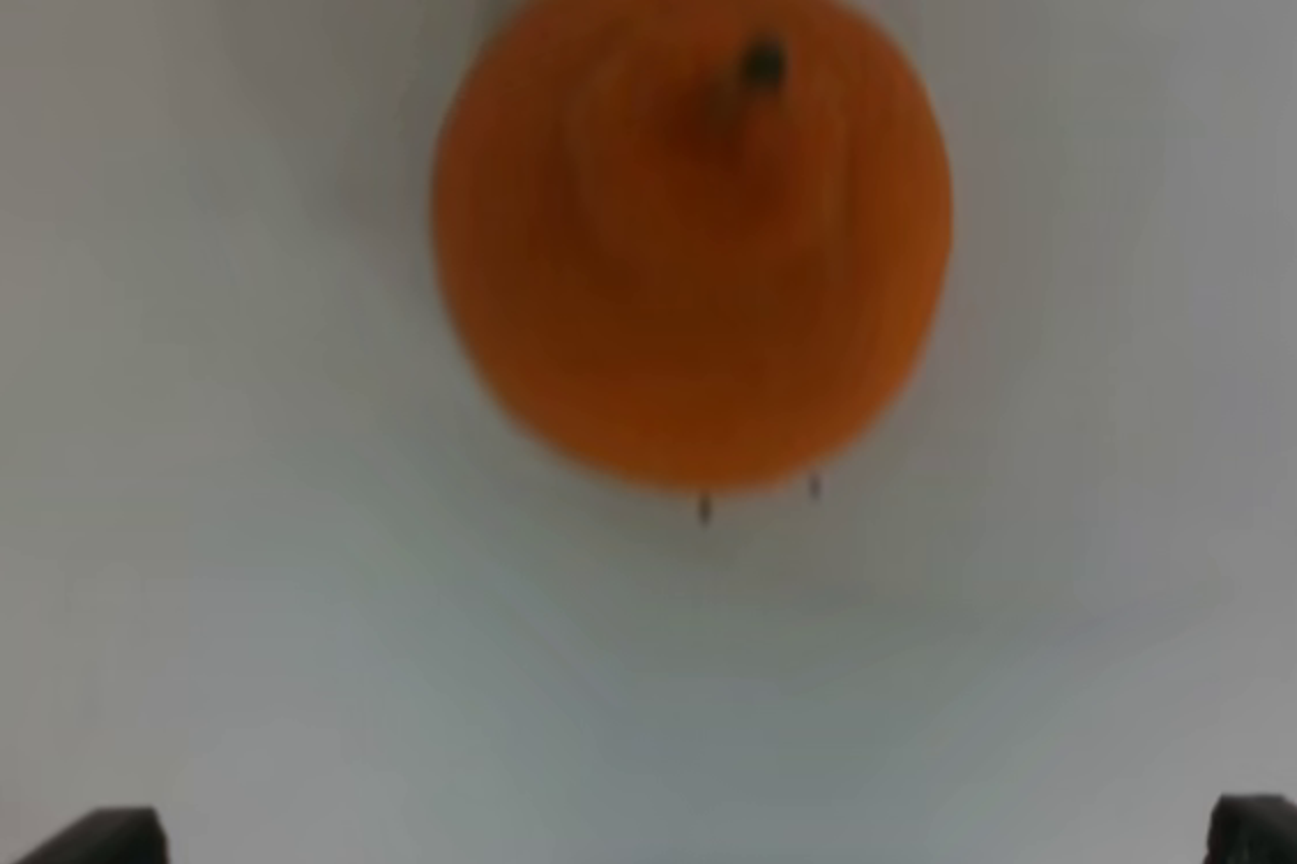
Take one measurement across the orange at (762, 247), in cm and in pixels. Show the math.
Real size ~ 9.1 cm
Opposite edges: (436, 247), (947, 247)
Size in the image = 947 - 436 = 511 px
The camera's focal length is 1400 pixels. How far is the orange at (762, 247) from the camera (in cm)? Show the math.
Depth = focal length * real size / size in the image = 1400 * 9.1 / 511 = 24.9 cm
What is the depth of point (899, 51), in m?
0.254
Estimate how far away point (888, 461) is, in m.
0.266
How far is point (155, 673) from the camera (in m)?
0.271
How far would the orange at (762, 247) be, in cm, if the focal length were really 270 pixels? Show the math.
Depth = focal length * real size / size in the image = 270 * 9.1 / 511 = 4.8 cm
